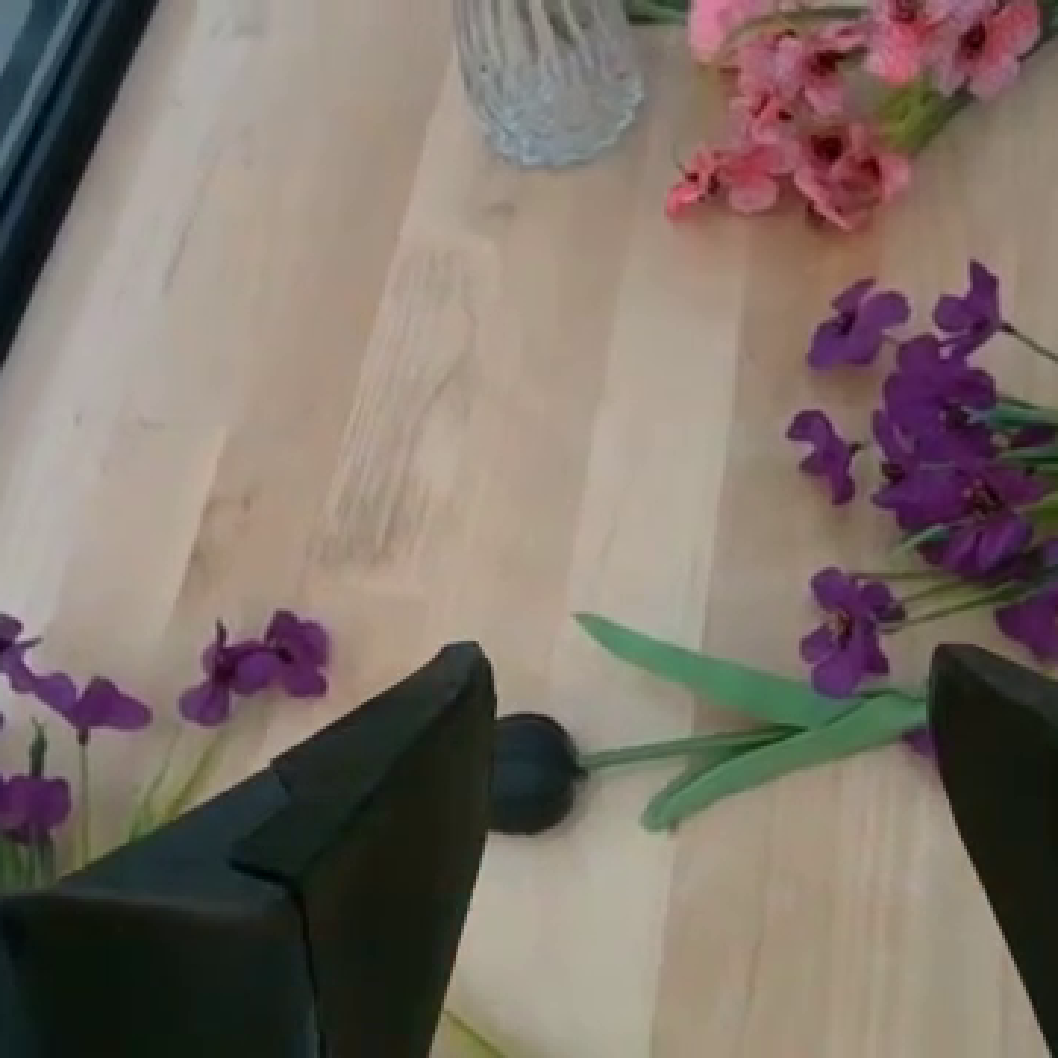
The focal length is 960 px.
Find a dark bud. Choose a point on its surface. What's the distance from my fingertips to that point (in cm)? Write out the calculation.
Where the fingertips would meet: pixel (716, 705), depth ≈ 11.0 cm
Dark bud: pixel (539, 774), depth ≈ 27.3 cm
Forward = object depth - fingertip depth = 27.3 - 11.0 = 16.3 cm
Right of the fingertips ≈ -3.5 cm
Down from the fingertips ≈ 4.8 cm
Straight-line distance = √(forward² + right² + down²) = √(16.3² + (-3.5)² + 4.8²) = 17.3 cm
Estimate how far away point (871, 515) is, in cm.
30.9
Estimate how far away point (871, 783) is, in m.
0.281
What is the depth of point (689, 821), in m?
0.285
